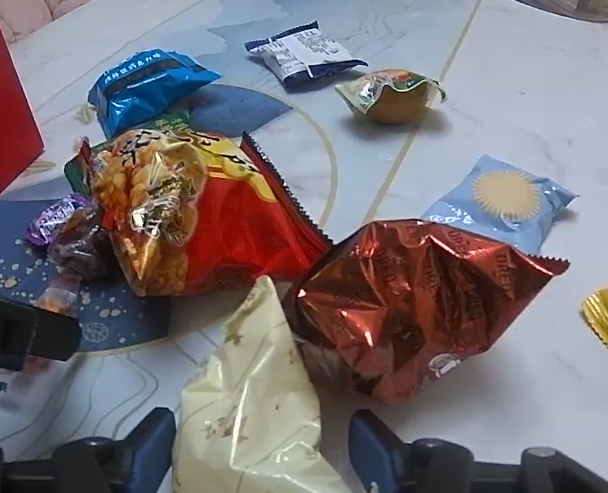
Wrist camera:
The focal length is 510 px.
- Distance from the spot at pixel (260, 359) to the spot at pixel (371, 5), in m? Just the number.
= 0.466
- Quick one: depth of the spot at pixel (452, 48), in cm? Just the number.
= 41.3
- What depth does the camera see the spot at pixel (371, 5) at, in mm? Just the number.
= 491
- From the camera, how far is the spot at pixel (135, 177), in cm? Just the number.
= 18.6
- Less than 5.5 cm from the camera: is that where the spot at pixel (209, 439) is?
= No
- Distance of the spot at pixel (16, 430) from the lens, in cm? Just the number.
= 17.7
